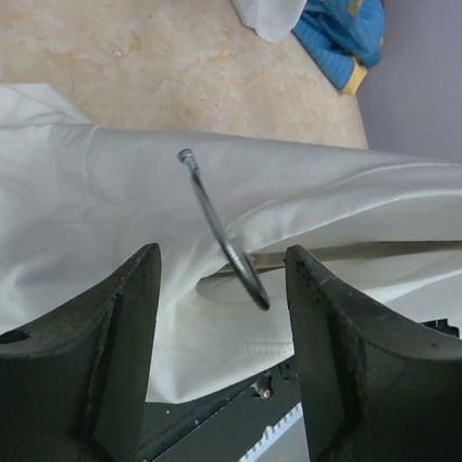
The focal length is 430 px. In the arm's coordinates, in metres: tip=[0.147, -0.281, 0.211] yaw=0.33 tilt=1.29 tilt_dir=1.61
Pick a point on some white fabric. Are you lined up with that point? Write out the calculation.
White fabric: at (4, 205)
Going straight down, the gripper lands at: (180, 263)
Gap right in the picture ≈ -0.030 m
Gap up in the picture ≈ 0.043 m
Picture right, in the arm's axes = (cos(yaw), sin(yaw)) = (cos(0.33), sin(0.33)) = (0.946, 0.324)
Picture up, in the arm's axes = (-sin(yaw), cos(yaw)) = (-0.324, 0.946)
Move = gap right · picture right + gap up · picture up = -0.030 · (0.946, 0.324) + 0.043 · (-0.324, 0.946) = (-0.042, 0.031) m
New position = tip + move = (0.147, -0.281) + (-0.042, 0.031) = (0.105, -0.250) m
Length of the move = √((-0.042)² + 0.031²) = 0.052 m
Lined up (within 0.02 m)? 0.052 ≥ 0.02, so no
